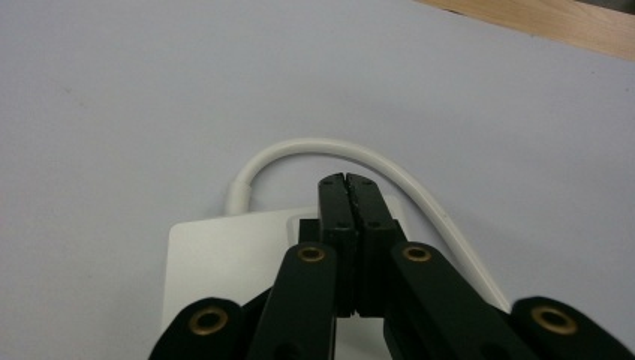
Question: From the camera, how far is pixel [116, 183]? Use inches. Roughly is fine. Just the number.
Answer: 6

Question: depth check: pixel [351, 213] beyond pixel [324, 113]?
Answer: No

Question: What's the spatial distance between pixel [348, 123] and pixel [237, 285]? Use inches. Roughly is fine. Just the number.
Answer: 4

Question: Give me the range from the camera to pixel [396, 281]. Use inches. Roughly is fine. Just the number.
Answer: 3

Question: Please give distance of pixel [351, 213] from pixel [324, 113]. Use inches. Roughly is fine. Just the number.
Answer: 4

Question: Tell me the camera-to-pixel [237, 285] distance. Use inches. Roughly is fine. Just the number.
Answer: 4

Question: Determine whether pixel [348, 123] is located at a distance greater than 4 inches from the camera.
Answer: Yes

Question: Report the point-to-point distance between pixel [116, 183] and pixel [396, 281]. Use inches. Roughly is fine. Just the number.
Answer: 6

